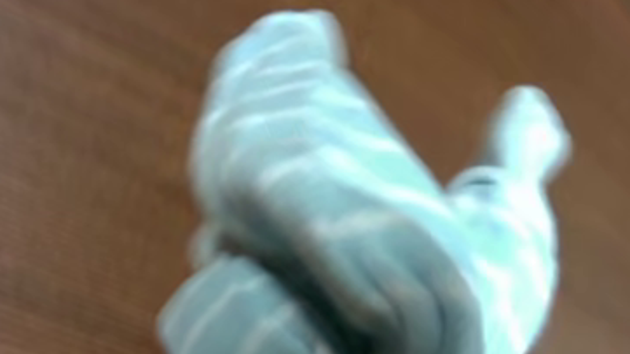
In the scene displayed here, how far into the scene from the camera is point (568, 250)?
0.980 ft

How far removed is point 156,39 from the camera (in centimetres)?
21.2

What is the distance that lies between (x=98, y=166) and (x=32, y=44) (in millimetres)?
42

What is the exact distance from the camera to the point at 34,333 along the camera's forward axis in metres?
0.173

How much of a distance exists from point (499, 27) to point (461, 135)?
0.244 feet

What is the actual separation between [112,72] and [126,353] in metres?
0.093

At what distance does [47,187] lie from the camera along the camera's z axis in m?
0.184

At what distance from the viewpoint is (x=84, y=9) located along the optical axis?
7.97 inches

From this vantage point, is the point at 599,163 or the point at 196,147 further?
the point at 599,163

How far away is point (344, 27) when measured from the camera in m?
0.255

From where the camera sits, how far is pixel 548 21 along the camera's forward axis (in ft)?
1.086

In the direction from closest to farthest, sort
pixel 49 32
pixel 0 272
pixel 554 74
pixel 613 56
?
pixel 0 272
pixel 49 32
pixel 554 74
pixel 613 56

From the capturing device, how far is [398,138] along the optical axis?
256mm

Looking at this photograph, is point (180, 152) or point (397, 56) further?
point (397, 56)

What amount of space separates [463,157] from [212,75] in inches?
4.96

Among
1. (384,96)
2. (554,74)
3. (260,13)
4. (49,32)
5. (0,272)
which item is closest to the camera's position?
(0,272)

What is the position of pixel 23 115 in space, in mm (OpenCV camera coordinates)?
(-88, -18, 186)

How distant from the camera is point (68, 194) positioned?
0.613ft

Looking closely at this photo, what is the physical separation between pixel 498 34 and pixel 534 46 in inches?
1.18

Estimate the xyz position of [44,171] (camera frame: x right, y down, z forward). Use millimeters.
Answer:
(-83, -1, 185)

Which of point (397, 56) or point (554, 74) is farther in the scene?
point (554, 74)

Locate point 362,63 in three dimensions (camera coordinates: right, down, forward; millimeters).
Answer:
(22, -50, 255)

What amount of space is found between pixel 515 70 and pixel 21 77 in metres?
0.234
